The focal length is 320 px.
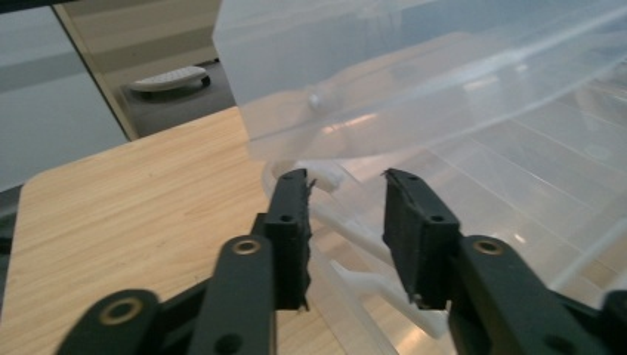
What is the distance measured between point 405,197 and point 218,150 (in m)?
0.366

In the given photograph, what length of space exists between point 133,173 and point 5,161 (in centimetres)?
118.1

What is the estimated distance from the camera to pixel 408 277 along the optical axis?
83 mm

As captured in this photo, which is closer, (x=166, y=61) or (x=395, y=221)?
(x=395, y=221)

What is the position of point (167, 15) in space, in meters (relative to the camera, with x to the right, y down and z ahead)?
(-0.556, -0.615, 1.211)

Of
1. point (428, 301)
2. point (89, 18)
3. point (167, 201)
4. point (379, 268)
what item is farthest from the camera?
point (89, 18)

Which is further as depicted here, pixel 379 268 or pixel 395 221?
pixel 379 268

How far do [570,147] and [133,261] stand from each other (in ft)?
1.599

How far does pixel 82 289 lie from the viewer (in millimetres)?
281

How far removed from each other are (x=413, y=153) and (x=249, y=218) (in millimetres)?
203

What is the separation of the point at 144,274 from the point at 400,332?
8.85 inches

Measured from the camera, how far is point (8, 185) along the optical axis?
1.203 metres

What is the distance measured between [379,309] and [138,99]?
6.462 feet

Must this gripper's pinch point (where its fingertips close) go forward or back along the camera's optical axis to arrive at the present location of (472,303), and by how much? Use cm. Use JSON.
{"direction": "back", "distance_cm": 5.0}

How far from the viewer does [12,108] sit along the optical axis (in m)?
1.086

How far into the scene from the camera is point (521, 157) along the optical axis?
36.2 centimetres

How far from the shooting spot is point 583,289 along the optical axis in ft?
0.814

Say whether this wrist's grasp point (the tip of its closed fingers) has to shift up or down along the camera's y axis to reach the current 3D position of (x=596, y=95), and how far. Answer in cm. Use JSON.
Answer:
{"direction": "up", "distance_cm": 12.2}

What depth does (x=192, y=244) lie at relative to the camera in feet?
1.013

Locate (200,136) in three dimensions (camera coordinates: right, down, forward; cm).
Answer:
(-15.8, -5.6, 44.5)

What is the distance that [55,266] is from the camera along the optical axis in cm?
30.0

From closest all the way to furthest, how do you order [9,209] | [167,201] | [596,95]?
[167,201]
[596,95]
[9,209]

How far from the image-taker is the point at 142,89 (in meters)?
1.778

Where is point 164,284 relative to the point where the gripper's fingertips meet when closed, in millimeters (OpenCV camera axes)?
(-140, 86, 165)

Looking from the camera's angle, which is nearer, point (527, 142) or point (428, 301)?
point (428, 301)

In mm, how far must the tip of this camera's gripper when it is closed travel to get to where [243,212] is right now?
239

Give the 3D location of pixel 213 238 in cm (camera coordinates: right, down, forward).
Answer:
(-9.8, 6.0, 31.3)
